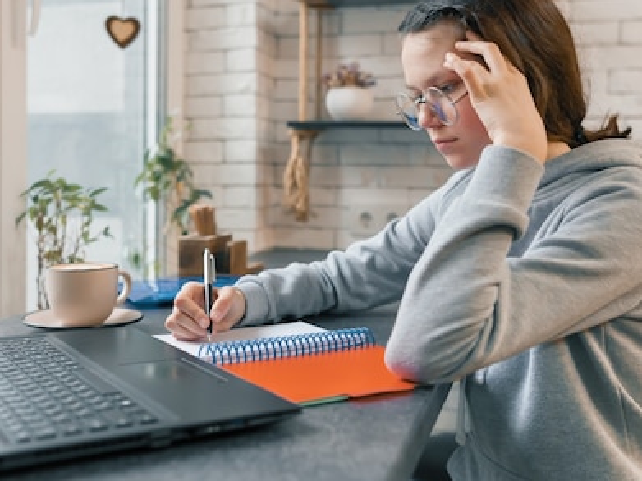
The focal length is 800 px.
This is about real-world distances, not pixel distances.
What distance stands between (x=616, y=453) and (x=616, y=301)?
19cm

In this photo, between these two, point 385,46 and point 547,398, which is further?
point 385,46

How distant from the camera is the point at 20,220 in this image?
1659mm

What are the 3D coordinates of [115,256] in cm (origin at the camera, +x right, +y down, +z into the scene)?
(-57, 5, 218)

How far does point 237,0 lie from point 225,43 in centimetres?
14

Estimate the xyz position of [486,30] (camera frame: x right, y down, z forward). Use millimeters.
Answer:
(223, -284, 1095)

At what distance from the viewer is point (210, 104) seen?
2552 mm

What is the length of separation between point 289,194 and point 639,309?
1.58 metres

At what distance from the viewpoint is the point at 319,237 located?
2.70 metres

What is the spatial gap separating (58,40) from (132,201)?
556 mm

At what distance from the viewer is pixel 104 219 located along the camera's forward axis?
2.12 m

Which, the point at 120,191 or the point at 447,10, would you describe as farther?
the point at 120,191

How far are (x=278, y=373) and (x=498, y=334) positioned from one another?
26cm

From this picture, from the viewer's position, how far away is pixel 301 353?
1040 millimetres

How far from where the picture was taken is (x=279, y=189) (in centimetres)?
271

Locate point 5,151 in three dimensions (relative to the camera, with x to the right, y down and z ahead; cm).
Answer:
(-65, -18, 162)

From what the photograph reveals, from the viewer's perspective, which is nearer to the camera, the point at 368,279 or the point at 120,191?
the point at 368,279

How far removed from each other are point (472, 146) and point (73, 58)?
1211 millimetres

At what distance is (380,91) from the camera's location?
2.63 metres

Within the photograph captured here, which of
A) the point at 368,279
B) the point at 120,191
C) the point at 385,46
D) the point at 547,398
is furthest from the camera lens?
the point at 385,46

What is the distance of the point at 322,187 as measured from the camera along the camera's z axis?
8.84 ft

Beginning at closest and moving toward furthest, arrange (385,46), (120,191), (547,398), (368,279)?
1. (547,398)
2. (368,279)
3. (120,191)
4. (385,46)

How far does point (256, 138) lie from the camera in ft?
8.36
